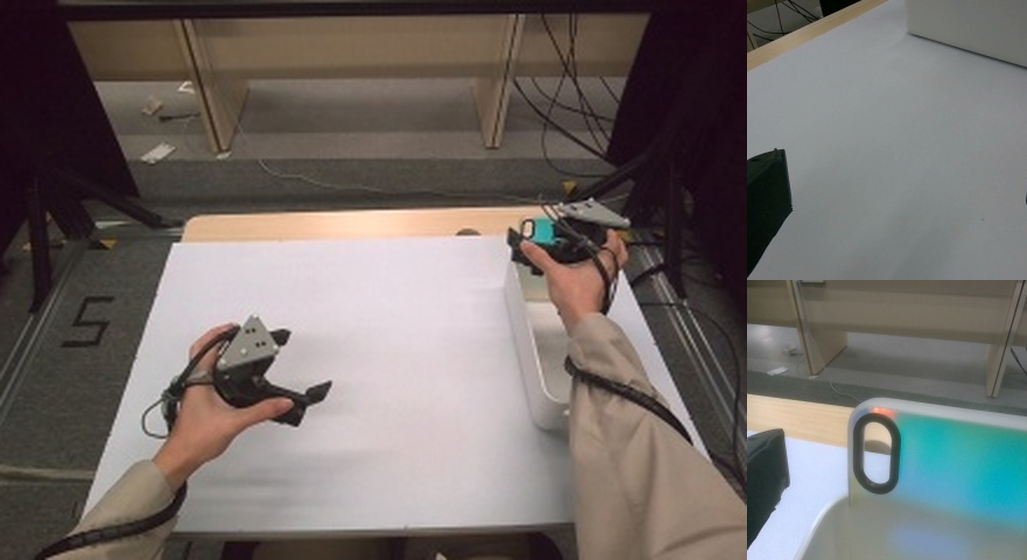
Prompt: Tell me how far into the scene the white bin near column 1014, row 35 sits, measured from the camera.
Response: The white bin near column 1014, row 35 sits about 31.4 cm away.

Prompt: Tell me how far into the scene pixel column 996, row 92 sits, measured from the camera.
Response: Pixel column 996, row 92 sits about 31.1 cm away.

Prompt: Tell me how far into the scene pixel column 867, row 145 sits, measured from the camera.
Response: Pixel column 867, row 145 sits about 25.8 cm away.

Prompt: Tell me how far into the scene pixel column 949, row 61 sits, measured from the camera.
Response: Pixel column 949, row 61 sits about 36.5 cm away.

